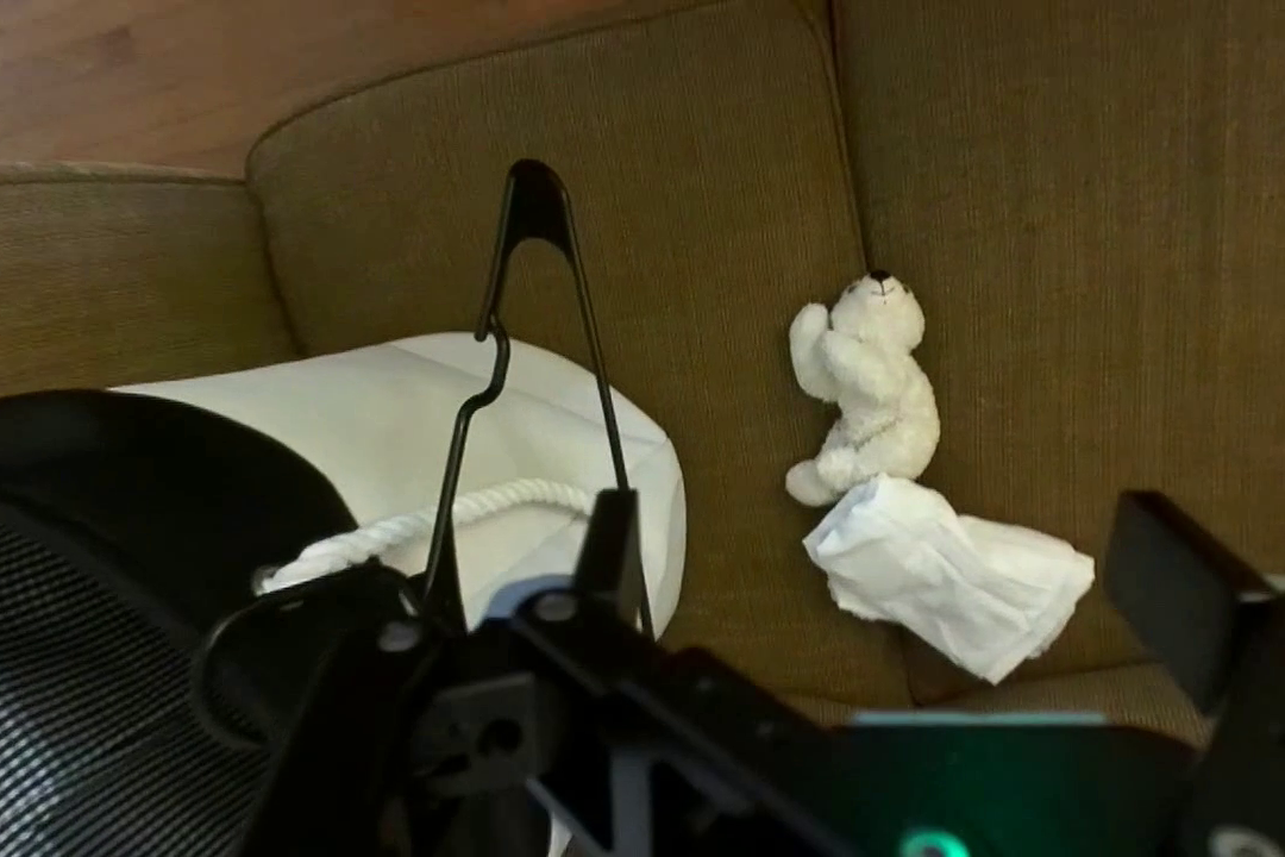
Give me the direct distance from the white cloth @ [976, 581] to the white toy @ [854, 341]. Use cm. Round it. 20 cm
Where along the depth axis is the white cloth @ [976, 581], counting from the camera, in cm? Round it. 66 cm
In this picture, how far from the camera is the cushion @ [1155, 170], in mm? 608 mm
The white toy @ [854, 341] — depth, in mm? 646 mm
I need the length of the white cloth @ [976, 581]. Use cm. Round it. 20 cm
